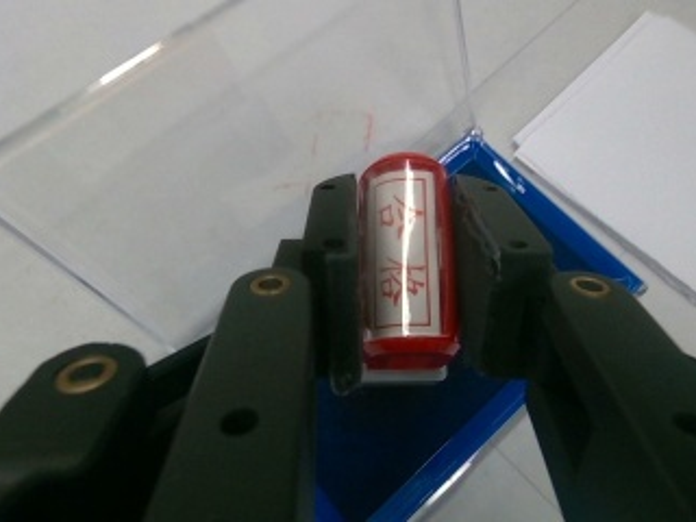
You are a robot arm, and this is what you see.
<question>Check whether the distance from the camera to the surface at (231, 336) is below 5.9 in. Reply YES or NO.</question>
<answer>YES</answer>
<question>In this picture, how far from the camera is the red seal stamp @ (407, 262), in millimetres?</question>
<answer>103 mm</answer>
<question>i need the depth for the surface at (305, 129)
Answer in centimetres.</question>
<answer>20.6 cm</answer>
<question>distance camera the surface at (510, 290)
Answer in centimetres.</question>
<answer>8.3 cm</answer>
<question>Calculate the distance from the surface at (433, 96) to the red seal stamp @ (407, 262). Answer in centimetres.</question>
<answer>12.9 cm</answer>
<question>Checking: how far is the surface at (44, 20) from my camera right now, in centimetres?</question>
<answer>24.0 cm</answer>
